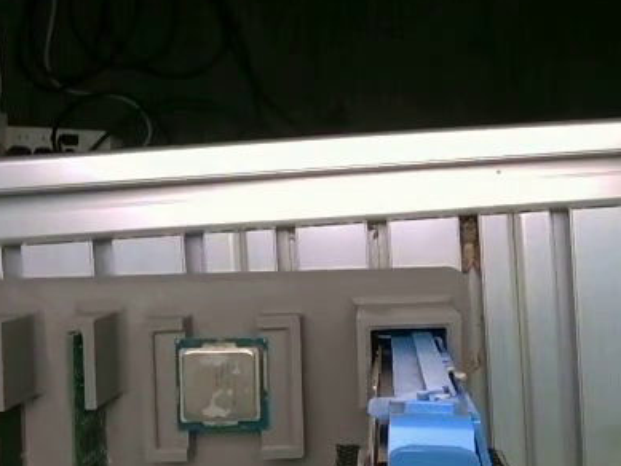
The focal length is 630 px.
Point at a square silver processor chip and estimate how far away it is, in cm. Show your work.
Pixel: (219, 372)
Opposite edges: (220, 340), (222, 426)
Apparent span = √((222 - 220)² + (426 - 340)²) = 86 px
True span ≈ 3.5 cm
Distance from the camera = focal length · true span / apparent span = 630 · 3.5 / 86 = 25.6 cm
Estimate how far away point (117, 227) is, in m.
0.273
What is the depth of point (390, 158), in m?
0.274
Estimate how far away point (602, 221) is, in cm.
27.8
